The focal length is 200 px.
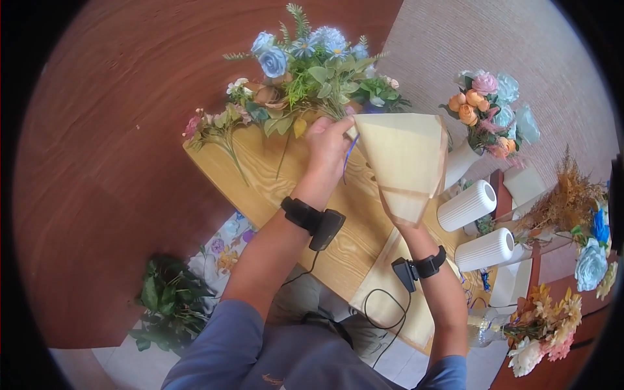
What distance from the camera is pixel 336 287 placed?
44.0 centimetres

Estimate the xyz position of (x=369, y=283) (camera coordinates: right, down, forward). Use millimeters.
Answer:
(120, 194, 450)

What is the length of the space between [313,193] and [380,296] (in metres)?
0.320

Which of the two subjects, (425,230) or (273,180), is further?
(273,180)

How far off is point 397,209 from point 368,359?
0.511 meters

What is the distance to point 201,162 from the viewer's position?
1.696ft

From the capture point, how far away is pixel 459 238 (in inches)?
22.22

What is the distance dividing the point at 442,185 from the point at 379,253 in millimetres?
297

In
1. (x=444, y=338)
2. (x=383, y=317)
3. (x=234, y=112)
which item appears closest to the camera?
(x=444, y=338)

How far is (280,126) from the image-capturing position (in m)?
0.331

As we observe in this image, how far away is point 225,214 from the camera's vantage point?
1104mm

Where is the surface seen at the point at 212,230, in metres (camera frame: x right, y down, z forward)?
(-0.646, 0.159, 1.074)

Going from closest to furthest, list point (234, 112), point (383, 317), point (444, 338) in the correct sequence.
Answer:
point (444, 338), point (383, 317), point (234, 112)

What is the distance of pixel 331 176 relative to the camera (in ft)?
1.047

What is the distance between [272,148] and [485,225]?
0.728 metres

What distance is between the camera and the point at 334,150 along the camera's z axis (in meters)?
0.307

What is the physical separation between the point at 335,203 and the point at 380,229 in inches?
5.53

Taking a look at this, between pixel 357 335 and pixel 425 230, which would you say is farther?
pixel 357 335

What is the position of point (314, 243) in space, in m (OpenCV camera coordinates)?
(-0.008, 0.062, 0.313)

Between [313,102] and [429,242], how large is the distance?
323 mm

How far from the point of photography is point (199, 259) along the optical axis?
1.012 metres

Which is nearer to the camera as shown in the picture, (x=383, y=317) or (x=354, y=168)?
(x=383, y=317)

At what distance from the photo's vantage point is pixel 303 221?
0.308m
